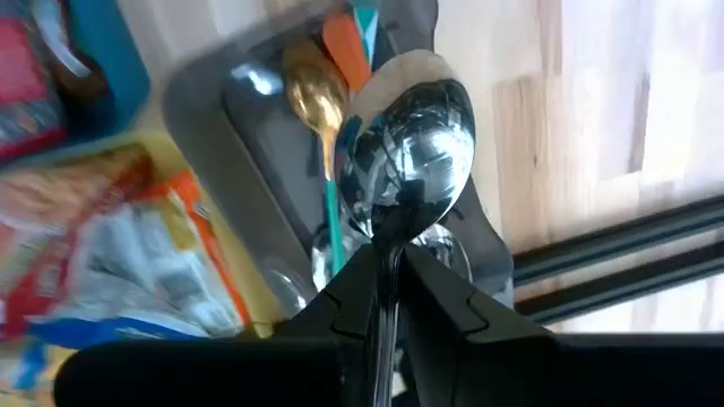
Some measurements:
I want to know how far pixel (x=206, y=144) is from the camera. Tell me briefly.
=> Roughly 25.8 cm.
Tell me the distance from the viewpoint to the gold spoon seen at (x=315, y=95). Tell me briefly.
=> Maybe 21.6 cm.
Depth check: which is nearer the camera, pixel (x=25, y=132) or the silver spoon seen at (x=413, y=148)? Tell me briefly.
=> the silver spoon seen at (x=413, y=148)
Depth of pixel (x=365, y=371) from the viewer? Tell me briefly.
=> 6.1 cm or so.
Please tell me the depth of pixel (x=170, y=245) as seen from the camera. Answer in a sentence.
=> Its depth is about 23.6 cm.
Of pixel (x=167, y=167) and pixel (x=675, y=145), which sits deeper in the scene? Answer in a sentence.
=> The more distant is pixel (x=675, y=145).
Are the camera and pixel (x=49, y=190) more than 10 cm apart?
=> yes
